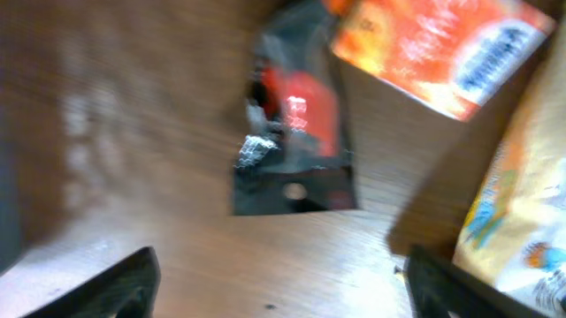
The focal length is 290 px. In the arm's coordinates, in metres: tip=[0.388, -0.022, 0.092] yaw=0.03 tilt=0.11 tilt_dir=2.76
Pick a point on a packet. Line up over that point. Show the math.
Packet: pixel (445, 48)
Spot straight below the gripper: (294, 169)
Offset right in the picture ~ 0.066 m
Offset up in the picture ~ 0.064 m
Picture right, in the arm's axes = (cos(yaw), sin(yaw)) = (cos(0.03), sin(0.03)) = (1.000, 0.030)
Picture up, in the arm's axes = (-sin(yaw), cos(yaw)) = (-0.030, 1.000)
Move = offset right * picture right + offset up * picture up = 0.066 * (1.000, 0.030) + 0.064 * (-0.030, 1.000) = (0.064, 0.066) m
Goal = tip + move = (0.388, -0.022) + (0.064, 0.066) = (0.452, 0.044) m
Length of the move = sqrt(0.064**2 + 0.066**2) = 0.092 m
Lined up before moving (within 0.02 m)? 0.092 >= 0.02, so no
